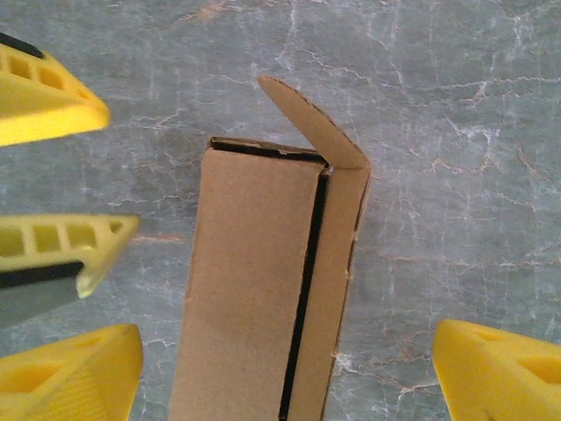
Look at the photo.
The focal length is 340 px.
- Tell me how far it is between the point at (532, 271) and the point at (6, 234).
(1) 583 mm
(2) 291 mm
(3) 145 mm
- 2
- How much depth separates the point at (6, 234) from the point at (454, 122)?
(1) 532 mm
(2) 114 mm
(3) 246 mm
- 2
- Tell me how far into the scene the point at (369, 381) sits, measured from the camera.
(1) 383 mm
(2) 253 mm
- 2
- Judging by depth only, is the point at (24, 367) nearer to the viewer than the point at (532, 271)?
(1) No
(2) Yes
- 2
